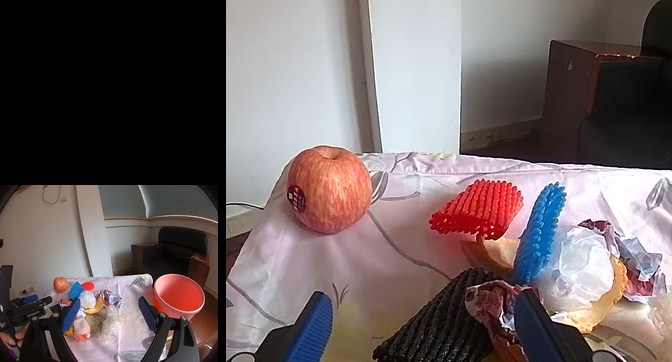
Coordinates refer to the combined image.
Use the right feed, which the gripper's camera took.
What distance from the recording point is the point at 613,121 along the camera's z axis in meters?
0.89

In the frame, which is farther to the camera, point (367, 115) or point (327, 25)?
point (367, 115)

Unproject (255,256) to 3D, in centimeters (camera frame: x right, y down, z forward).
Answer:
(-17.4, 6.5, 25.7)

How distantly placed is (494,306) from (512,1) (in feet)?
4.36

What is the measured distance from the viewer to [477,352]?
6.18 inches

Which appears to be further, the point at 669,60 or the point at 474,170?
the point at 669,60

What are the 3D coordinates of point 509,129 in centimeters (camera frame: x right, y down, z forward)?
(27.9, -24.2, 150.0)

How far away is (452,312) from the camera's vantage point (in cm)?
17.9

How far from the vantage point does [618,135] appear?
2.743ft

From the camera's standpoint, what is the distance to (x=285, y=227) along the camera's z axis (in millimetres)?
293

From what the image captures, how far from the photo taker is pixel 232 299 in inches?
8.49

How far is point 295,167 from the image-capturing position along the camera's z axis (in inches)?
10.79

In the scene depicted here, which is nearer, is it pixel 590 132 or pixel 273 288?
pixel 273 288

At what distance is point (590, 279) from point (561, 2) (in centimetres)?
147.8

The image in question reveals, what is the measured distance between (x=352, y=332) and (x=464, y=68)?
1.20 meters

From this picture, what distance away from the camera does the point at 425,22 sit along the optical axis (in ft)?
2.80

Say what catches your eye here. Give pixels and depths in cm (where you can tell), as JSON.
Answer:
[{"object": "apple", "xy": [329, 190], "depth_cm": 27.0}, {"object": "black foam net", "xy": [436, 344]}]

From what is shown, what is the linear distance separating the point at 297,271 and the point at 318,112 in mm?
790
